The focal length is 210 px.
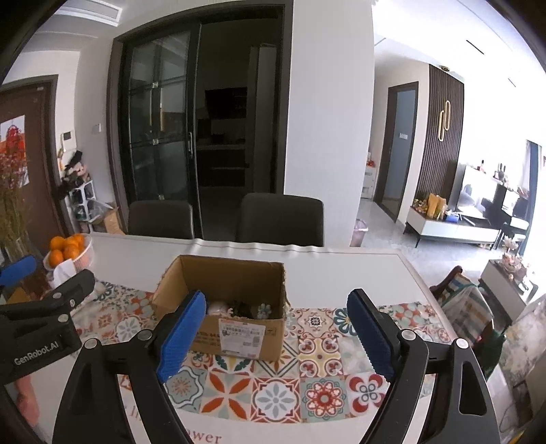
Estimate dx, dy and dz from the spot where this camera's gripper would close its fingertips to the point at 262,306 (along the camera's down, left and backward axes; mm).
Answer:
(130, 33, -346)

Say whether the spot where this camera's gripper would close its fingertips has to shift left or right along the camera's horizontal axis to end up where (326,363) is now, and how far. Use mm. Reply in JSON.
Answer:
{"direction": "right", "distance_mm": 104}

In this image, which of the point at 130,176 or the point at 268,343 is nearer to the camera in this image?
the point at 268,343

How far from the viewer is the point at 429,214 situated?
2.052m

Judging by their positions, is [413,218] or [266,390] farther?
[413,218]

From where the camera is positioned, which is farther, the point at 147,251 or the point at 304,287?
the point at 147,251

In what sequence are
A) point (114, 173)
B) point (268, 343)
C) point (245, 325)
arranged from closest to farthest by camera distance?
point (245, 325) < point (268, 343) < point (114, 173)

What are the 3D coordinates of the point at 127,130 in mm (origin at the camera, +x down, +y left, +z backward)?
(-918, 1310, -1341)

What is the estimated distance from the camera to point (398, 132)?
9.480 feet

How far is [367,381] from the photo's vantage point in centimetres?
32.5

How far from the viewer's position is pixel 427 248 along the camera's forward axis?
218.4 centimetres

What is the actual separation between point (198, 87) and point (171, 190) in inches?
90.71

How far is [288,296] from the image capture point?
1.801 ft

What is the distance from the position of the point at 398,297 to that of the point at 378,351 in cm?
57.5

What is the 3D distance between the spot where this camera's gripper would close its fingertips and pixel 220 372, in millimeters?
340

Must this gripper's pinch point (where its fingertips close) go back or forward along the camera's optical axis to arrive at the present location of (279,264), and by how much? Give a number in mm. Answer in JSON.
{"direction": "forward", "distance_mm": 292}

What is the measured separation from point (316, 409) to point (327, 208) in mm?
1448

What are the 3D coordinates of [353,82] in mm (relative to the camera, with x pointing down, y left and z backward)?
(-1064, -540, -1106)

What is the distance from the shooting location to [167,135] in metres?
1.420

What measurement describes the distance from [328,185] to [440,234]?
5.946ft

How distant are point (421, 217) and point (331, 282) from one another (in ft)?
7.159

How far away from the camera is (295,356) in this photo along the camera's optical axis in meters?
0.389

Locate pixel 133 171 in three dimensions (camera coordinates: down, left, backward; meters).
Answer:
(-0.587, 1.306, -1.548)

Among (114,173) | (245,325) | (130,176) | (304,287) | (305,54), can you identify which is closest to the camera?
(245,325)

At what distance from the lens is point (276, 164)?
146.1 centimetres

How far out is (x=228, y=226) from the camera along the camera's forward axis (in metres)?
2.358

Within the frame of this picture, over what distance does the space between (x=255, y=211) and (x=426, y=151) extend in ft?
7.896
